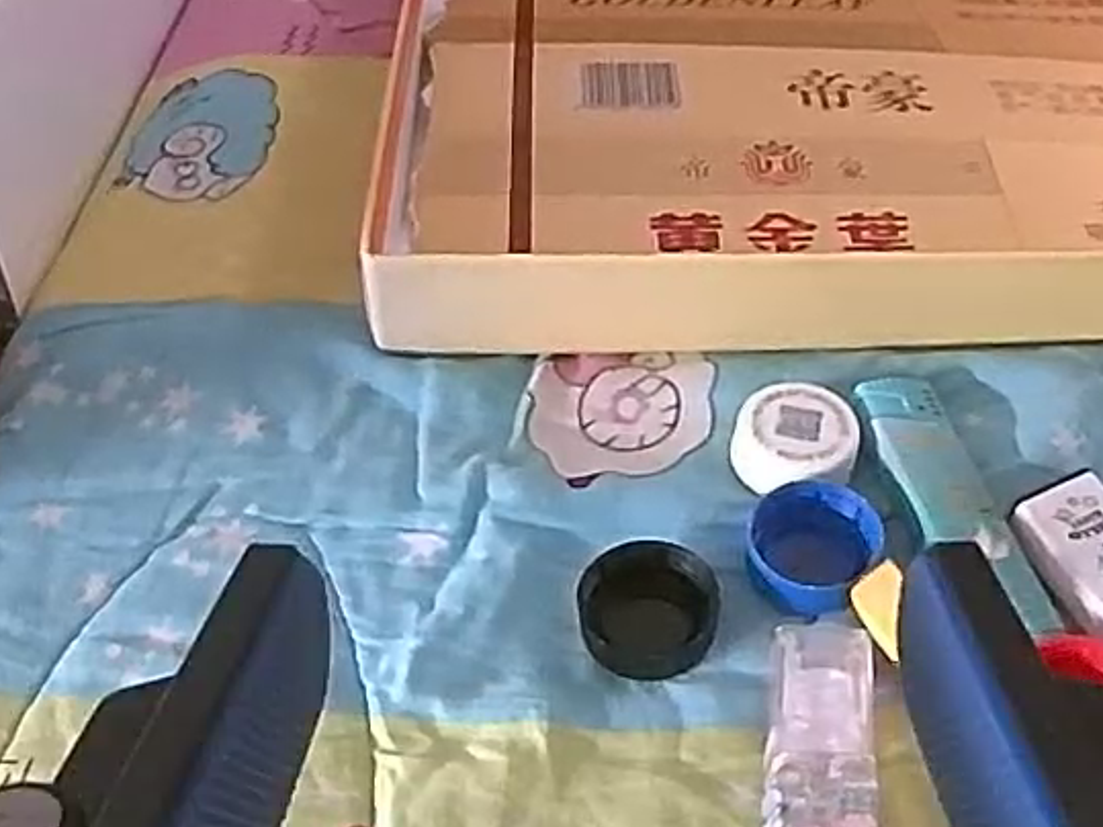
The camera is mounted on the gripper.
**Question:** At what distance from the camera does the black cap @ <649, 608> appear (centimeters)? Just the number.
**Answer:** 26.2

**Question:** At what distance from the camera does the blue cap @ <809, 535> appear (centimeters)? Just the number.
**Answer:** 28.2

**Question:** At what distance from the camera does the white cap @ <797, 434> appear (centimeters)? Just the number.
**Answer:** 29.3

